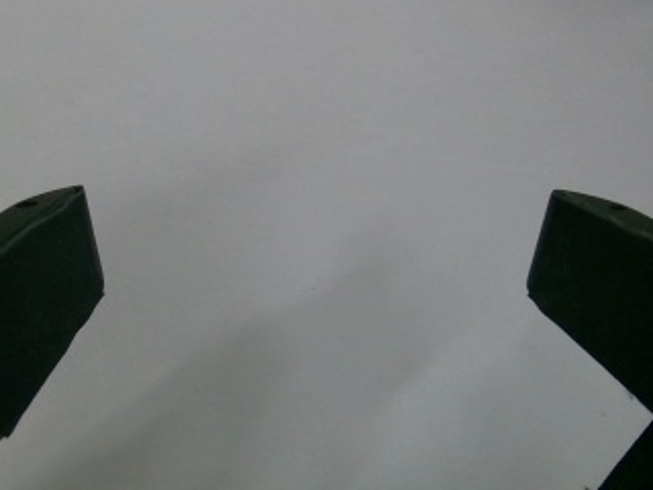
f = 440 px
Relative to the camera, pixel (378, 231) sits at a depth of 6.9 inches.
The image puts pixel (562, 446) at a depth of 5.8 inches.
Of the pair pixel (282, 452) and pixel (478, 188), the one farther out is pixel (478, 188).
